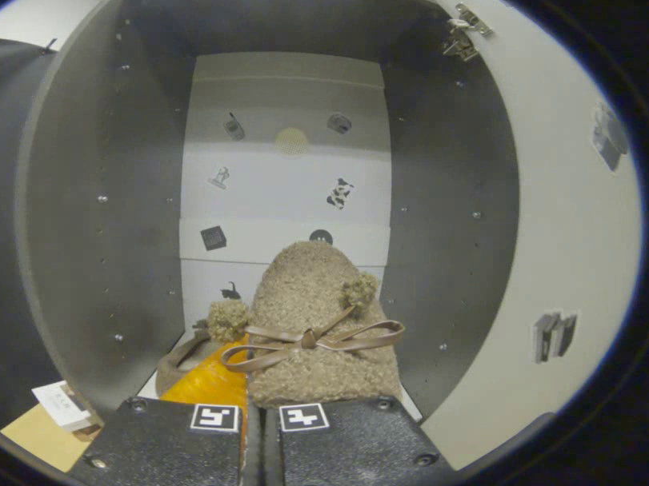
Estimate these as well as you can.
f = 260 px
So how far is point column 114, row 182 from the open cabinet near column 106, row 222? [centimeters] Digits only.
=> 4.8
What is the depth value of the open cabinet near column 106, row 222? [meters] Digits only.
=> 0.181
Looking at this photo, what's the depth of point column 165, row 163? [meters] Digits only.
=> 0.291
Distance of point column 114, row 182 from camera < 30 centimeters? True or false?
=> True.
